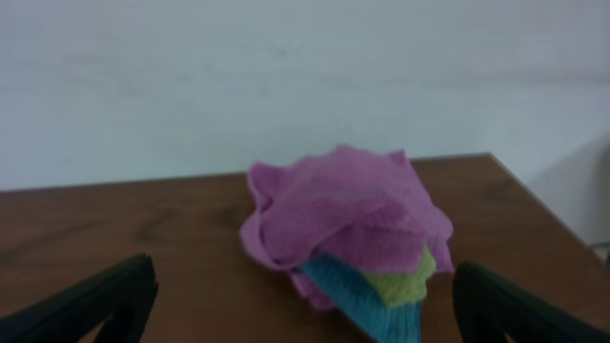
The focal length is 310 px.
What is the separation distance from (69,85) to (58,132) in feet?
0.22

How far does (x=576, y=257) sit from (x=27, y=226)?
66.1 cm

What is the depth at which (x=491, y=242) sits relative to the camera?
0.39 metres

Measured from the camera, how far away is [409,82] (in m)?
0.45

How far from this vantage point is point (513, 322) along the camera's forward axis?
0.07 metres

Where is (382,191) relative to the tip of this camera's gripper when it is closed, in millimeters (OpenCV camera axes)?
(79, -14, 208)

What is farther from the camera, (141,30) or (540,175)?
(540,175)

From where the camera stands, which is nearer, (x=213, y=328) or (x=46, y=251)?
(x=213, y=328)

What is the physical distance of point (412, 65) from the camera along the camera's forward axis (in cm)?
43.3

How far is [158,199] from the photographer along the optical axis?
0.40m

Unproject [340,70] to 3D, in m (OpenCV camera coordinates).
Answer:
(0.052, -0.135, 0.418)

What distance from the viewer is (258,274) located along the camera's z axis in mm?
332

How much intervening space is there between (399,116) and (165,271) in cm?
38.4

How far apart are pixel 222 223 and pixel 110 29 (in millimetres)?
250

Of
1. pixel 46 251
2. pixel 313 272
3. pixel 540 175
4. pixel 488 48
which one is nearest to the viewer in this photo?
pixel 313 272

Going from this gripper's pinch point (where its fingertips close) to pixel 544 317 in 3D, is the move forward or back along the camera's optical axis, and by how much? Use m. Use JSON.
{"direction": "back", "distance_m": 0.033}

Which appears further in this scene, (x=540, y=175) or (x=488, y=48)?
(x=540, y=175)

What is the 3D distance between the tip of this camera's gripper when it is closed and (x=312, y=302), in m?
0.23

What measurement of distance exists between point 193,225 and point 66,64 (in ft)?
0.75

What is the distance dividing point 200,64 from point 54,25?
0.482ft

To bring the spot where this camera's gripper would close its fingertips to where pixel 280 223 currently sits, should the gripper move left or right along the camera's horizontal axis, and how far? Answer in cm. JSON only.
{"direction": "left", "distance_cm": 2.1}

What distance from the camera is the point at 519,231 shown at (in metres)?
0.41

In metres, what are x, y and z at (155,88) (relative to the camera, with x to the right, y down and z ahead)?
(-0.181, -0.101, 0.381)

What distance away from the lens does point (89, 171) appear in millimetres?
415

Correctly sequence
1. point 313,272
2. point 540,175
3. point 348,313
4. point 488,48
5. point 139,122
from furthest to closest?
point 540,175, point 488,48, point 139,122, point 313,272, point 348,313

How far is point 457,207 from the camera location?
434 mm

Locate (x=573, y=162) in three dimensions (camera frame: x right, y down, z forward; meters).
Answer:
(0.569, -0.016, 0.642)
